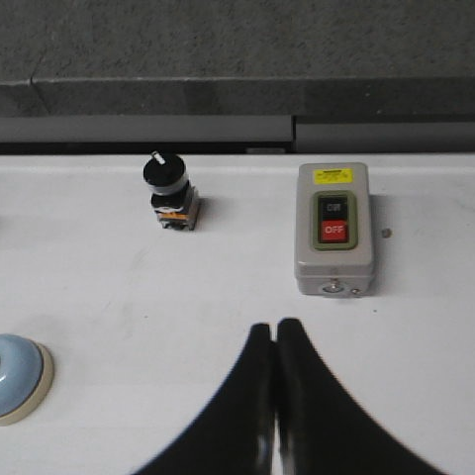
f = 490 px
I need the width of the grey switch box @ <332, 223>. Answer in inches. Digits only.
2.2
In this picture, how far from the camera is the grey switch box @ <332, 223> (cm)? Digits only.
36.4
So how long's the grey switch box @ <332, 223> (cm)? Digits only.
10.7
